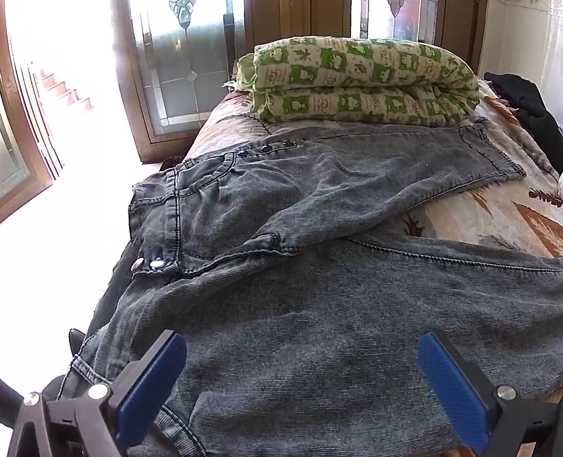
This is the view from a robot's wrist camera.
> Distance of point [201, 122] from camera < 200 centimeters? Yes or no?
yes
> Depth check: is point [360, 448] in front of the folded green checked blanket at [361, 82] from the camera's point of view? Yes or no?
yes
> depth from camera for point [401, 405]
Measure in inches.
5.8 inches from the camera.
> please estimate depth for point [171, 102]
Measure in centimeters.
Around 115.0 centimeters.
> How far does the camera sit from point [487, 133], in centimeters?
The depth is 46.4 centimeters.
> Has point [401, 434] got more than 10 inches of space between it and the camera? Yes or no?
no
